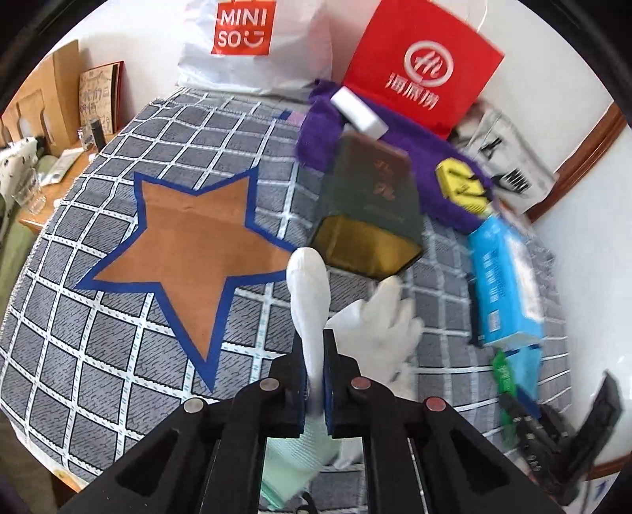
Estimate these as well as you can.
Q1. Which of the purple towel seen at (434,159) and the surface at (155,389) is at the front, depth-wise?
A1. the surface at (155,389)

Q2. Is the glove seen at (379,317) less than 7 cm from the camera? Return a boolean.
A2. false

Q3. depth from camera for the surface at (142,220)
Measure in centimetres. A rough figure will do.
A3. 16 cm

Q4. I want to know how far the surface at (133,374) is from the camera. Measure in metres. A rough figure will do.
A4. 0.12 m

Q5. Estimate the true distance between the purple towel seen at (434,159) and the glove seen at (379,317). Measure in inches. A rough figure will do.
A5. 14 in

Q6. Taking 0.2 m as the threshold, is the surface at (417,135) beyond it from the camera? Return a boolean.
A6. true

